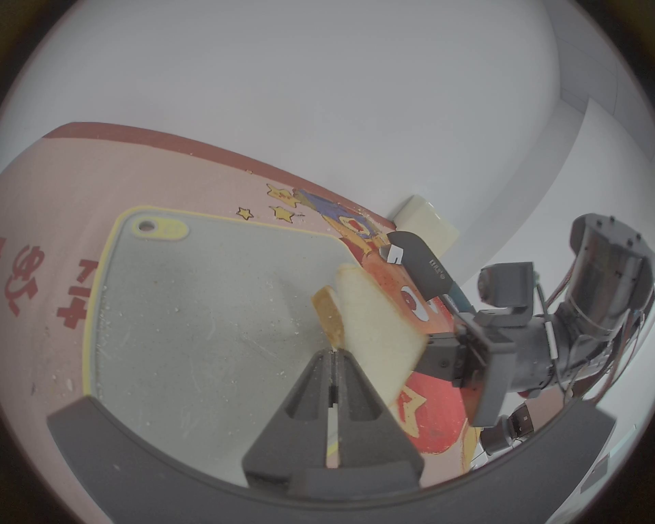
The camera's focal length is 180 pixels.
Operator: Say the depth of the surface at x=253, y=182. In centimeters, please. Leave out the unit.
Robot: 26.2
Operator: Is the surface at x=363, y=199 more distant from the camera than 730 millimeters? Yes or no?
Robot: No.
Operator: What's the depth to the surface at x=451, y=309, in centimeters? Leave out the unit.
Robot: 35.6
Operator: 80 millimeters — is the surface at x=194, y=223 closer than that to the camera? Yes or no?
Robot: No.
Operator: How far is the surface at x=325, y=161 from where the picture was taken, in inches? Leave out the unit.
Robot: 16.8
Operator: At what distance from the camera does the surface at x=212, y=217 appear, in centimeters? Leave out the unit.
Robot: 15.0
